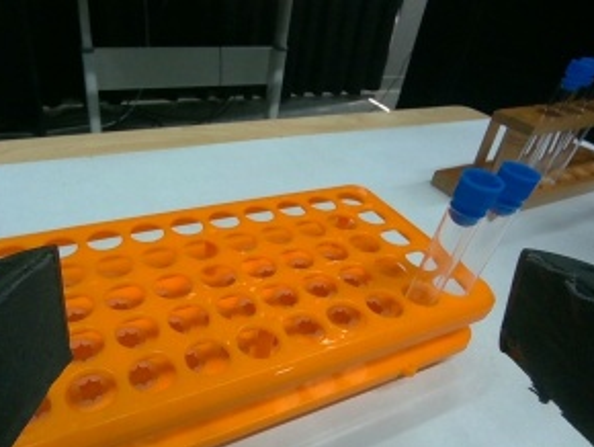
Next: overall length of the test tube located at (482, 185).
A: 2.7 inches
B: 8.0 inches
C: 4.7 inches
A: 2.7 inches
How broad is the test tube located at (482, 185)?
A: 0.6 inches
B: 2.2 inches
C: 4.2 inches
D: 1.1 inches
A: 0.6 inches
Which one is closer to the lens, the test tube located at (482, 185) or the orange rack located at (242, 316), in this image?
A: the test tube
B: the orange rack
A: the test tube
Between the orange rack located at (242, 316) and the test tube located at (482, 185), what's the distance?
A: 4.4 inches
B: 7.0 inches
A: 4.4 inches
